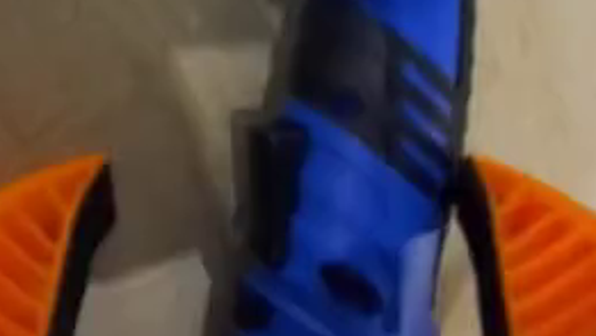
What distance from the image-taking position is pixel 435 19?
194 millimetres

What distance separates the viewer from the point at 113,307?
20.7 centimetres

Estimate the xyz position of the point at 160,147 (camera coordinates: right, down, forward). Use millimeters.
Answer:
(-33, -5, 200)

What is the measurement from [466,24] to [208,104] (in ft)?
0.21

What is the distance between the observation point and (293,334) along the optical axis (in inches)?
7.72

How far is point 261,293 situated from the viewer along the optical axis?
0.19 m

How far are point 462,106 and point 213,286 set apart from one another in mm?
78

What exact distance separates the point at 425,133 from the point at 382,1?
0.106 feet

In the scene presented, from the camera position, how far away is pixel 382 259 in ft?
0.60

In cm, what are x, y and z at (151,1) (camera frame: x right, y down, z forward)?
(-3.3, -3.8, 18.8)

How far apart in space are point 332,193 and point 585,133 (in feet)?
0.37

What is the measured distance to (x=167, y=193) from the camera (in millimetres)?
204

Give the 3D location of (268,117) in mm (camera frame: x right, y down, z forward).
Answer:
(-8, -13, 209)

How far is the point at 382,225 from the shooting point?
18.6cm

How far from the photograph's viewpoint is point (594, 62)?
248 mm

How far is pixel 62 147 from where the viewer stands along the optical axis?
0.623 ft
